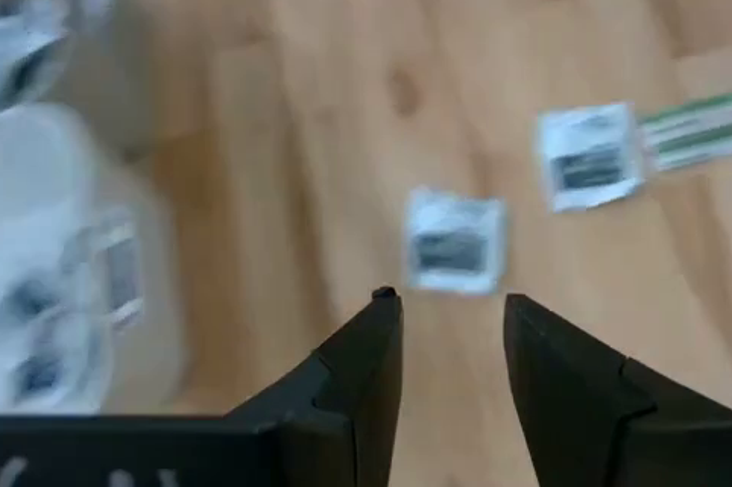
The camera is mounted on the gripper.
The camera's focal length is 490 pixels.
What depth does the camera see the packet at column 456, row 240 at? Close to 26.1cm.
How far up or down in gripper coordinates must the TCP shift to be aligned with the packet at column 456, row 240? It's 3.6cm down.
